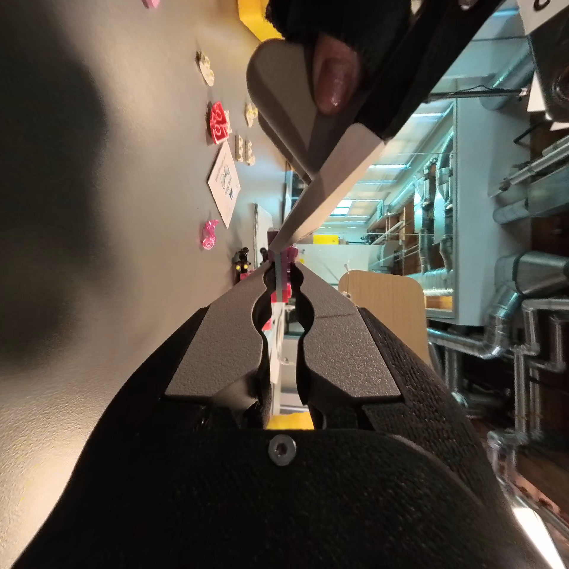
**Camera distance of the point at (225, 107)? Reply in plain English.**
About 0.204 m.

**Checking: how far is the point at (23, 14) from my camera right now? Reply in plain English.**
The point at (23, 14) sits about 0.064 m away.

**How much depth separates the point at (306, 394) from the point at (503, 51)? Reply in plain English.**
2.602 m farther.

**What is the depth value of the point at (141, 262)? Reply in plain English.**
0.113 m, roughly.

